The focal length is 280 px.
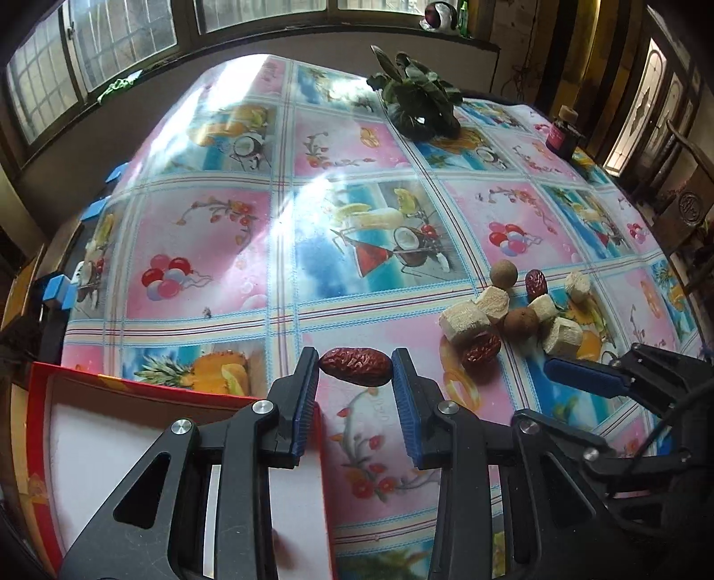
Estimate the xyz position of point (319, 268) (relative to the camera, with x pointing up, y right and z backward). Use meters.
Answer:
(0.017, -0.026, -0.201)

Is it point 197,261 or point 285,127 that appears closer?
point 197,261

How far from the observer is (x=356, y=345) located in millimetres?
170

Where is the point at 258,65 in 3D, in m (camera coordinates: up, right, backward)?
(0.347, -0.147, -0.297)

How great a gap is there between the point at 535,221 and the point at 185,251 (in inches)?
13.11

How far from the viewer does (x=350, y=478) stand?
12.8 centimetres

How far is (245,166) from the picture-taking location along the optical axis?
0.239 metres

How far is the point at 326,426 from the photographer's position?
14.4 cm

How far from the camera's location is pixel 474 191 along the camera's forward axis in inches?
10.03

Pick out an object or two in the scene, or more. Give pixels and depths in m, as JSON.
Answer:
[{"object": "bench", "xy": [214, 250], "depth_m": 0.206}, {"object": "red date", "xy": [356, 365], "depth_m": 0.114}]

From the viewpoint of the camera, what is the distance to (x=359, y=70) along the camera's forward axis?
872mm

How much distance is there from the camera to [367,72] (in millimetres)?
886

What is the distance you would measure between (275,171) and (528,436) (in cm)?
28.4

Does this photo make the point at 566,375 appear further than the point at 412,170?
No

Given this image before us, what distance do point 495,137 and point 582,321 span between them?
311 mm

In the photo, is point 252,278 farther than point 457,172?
No

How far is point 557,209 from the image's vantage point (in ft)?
0.825

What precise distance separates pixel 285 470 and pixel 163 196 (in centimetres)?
24.6
